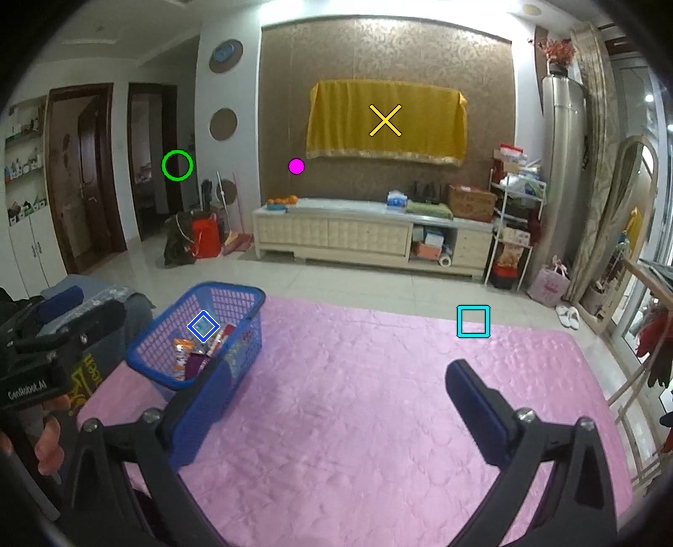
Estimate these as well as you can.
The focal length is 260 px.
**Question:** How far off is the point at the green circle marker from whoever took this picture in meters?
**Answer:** 2.80 m.

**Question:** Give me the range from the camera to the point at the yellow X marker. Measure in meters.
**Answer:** 1.55 m.

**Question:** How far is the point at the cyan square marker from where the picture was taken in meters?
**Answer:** 1.33 m.

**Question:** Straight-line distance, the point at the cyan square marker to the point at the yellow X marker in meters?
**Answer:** 1.47 m.

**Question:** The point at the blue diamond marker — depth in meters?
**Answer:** 0.48 m.

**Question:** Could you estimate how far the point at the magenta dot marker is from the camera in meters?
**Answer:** 1.93 m.

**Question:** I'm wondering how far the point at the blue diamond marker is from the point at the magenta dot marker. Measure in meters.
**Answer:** 1.79 m.

